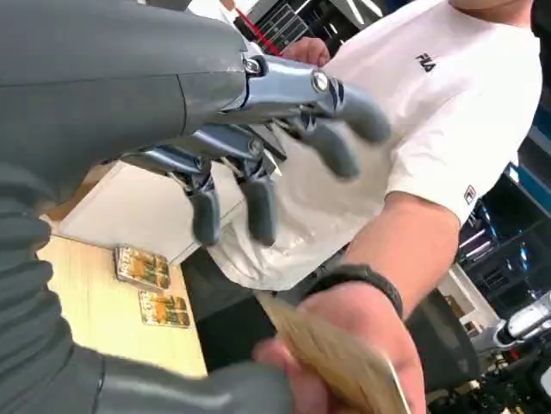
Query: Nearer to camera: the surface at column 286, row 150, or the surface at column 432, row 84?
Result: the surface at column 432, row 84
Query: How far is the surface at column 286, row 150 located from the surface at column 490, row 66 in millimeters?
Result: 321 mm
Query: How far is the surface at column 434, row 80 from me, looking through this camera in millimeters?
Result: 503 mm
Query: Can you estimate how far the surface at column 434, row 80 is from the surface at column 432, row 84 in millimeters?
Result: 6 mm
